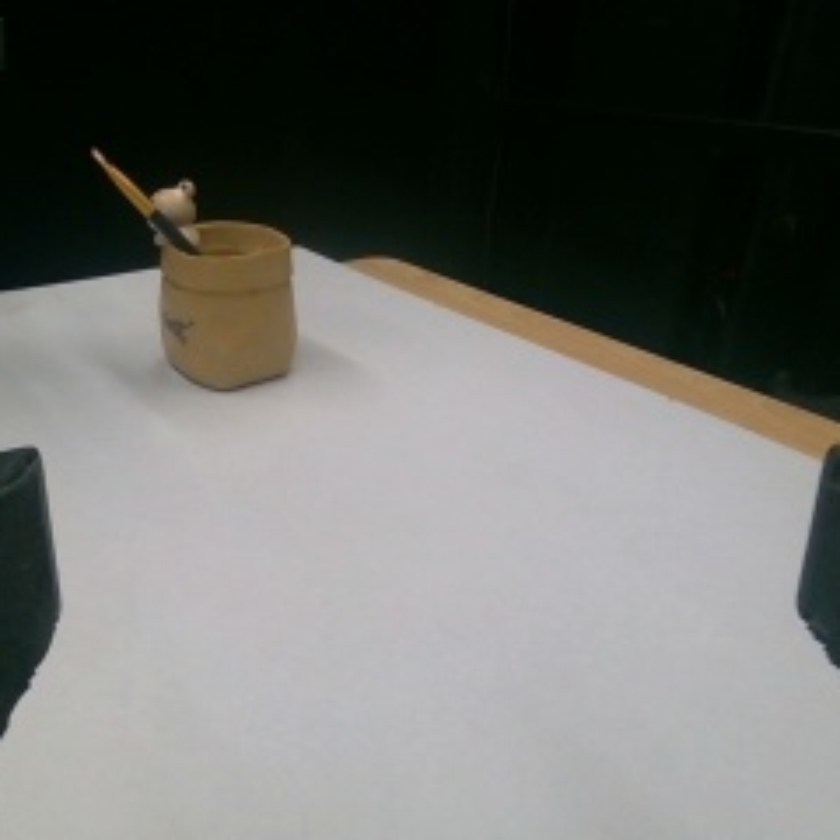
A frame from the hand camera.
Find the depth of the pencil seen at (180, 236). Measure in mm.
417 mm from the camera.
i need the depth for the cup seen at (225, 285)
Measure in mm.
I'd say 399 mm.
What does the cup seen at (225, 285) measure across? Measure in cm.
About 7.1 cm.
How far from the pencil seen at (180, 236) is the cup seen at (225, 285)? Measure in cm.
It's about 4.5 cm.
